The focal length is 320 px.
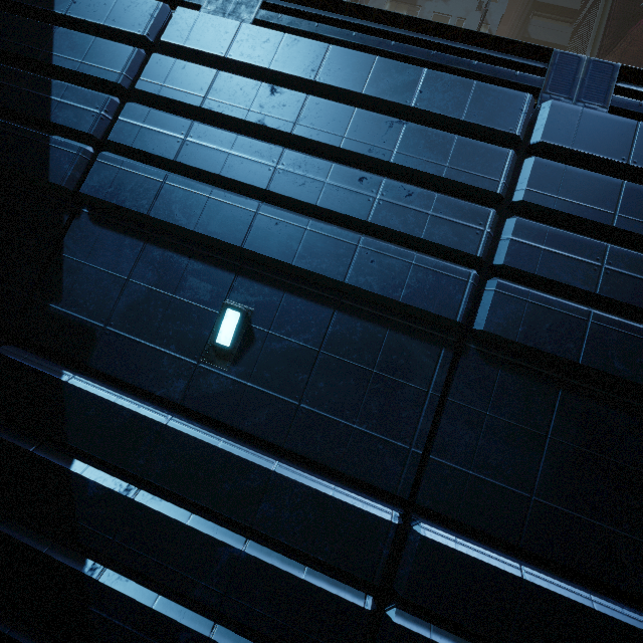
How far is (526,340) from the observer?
3.97 meters

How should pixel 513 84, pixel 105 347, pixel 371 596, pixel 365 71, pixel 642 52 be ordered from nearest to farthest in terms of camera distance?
pixel 371 596 → pixel 105 347 → pixel 365 71 → pixel 513 84 → pixel 642 52

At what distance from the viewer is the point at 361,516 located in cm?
374

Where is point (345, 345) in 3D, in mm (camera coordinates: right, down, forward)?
(317, 317, 4316)

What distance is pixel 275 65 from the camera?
16.2 ft

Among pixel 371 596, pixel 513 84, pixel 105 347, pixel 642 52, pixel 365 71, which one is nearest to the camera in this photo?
pixel 371 596

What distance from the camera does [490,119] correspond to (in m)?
4.54

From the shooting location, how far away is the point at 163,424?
13.4ft

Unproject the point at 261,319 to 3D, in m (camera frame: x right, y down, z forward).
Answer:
(-0.83, -0.02, 4.45)

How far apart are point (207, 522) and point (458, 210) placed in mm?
5112

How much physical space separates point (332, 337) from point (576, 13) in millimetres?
31667

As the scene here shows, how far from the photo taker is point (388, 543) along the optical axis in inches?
145

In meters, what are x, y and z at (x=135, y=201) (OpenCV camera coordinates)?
(-2.71, -1.74, 4.67)

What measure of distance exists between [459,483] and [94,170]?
6.67 m

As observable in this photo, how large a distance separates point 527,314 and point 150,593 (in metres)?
5.67

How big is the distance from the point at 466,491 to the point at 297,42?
269 inches

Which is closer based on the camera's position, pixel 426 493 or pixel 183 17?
pixel 426 493

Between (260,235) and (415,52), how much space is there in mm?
4154

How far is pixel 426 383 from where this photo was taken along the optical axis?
416 centimetres

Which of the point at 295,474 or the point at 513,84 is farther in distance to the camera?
the point at 513,84

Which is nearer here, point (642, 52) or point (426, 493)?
point (426, 493)

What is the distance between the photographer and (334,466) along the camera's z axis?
4055 mm

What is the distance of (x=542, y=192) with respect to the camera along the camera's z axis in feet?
14.1
